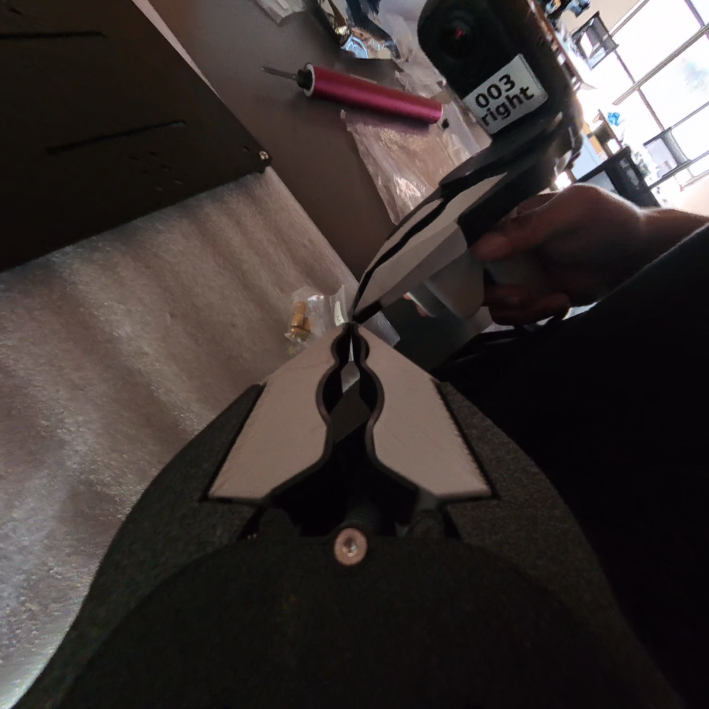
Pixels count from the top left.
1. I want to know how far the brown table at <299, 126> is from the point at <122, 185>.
0.143 m
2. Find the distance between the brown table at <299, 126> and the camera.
0.223 m
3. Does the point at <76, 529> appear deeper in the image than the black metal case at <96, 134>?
no
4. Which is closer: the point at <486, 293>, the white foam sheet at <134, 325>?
the white foam sheet at <134, 325>
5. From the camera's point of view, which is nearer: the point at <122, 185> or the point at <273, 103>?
the point at <122, 185>
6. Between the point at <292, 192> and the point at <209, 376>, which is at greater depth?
the point at <292, 192>
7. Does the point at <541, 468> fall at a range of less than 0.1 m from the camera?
no
